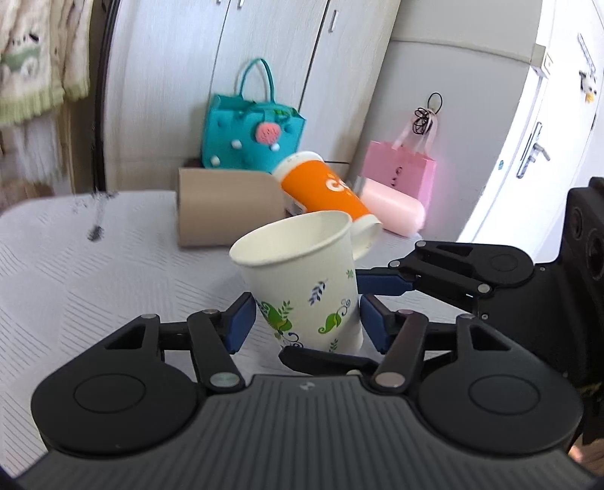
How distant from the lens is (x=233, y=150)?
78.0cm

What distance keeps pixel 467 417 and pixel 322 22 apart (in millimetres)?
1122

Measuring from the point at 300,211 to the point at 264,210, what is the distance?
0.07m

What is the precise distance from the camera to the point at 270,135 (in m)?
0.78

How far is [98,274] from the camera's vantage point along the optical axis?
0.20 m

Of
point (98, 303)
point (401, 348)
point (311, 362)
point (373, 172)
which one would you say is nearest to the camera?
point (401, 348)

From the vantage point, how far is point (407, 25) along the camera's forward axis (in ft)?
2.99

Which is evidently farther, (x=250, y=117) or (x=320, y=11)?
(x=320, y=11)

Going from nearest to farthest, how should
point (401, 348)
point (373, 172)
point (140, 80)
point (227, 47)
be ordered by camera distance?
point (401, 348)
point (140, 80)
point (227, 47)
point (373, 172)

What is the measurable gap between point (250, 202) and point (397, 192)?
237mm

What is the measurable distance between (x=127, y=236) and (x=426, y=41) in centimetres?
117.5

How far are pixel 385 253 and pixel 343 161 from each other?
978 millimetres

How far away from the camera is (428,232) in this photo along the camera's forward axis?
3.080 ft

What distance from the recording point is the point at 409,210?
1.273 feet

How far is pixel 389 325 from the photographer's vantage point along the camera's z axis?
108 mm

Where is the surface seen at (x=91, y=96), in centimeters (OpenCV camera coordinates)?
(-83.5, -53.2, 76.7)

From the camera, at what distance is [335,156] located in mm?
1233

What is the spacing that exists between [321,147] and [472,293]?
110.1 centimetres

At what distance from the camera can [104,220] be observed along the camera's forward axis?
255mm

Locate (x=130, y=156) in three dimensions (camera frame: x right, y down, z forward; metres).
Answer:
(-0.583, -0.254, 0.786)

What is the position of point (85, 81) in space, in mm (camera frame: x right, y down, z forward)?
(-628, -431, 531)

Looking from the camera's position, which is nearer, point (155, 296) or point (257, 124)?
point (155, 296)

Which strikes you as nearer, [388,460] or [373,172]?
[388,460]
